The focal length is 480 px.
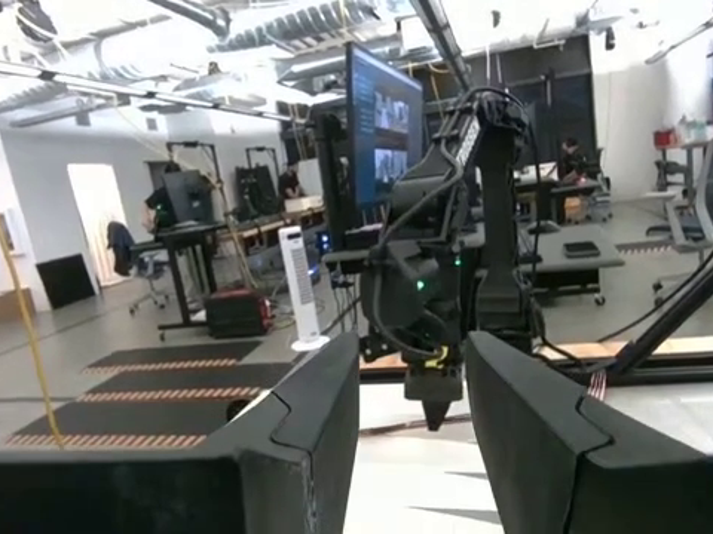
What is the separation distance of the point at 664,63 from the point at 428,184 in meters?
6.122

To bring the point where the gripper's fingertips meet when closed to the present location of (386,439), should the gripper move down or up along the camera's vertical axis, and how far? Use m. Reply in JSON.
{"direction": "down", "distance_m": 0.188}

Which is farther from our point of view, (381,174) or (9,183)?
(9,183)

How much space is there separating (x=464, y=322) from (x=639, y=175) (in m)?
5.697

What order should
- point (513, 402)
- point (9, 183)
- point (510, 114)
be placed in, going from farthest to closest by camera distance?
point (9, 183) → point (510, 114) → point (513, 402)

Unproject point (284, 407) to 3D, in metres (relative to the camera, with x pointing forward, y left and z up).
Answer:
(0.070, 0.010, -0.020)

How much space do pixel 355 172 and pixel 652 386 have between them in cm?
85.4

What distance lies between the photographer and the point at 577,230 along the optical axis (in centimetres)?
152.3

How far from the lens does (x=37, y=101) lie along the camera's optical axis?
5.522 meters

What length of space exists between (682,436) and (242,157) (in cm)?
585.6

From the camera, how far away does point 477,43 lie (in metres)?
5.238

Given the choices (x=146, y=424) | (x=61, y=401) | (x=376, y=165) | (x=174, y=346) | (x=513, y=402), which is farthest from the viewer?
(x=174, y=346)

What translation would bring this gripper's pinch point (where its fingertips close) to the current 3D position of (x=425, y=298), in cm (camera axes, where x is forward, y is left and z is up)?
(33.9, -5.0, -1.0)

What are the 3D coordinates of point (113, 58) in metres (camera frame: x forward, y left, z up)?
(4.819, 2.385, 2.054)

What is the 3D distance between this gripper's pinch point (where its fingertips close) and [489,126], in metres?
0.585

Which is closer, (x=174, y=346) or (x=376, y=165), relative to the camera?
(x=376, y=165)

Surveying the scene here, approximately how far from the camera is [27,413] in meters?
3.263

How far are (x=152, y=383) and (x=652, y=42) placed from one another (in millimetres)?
5964

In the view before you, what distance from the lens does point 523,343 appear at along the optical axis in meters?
0.677

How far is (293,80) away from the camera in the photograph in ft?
18.753

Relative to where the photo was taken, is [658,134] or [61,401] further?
[658,134]

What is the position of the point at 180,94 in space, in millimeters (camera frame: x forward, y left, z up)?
(5662, 2035, 2007)

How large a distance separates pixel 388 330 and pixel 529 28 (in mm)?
5707

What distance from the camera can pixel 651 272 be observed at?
12.730ft

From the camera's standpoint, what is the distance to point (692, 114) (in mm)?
5202

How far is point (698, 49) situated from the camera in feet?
16.665

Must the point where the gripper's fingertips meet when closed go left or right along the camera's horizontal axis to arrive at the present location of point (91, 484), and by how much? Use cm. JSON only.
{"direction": "left", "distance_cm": 3.4}
